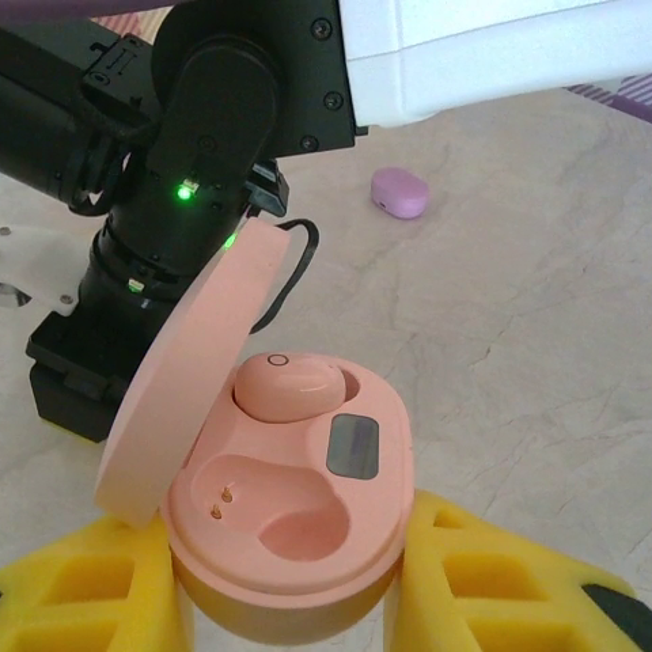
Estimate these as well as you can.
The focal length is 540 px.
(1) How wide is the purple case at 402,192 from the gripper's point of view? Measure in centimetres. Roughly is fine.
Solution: 5 cm.
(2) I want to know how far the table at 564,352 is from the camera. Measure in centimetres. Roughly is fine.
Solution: 39 cm.
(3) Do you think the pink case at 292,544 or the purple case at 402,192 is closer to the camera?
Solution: The pink case.
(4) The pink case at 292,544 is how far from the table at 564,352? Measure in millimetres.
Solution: 373 mm.
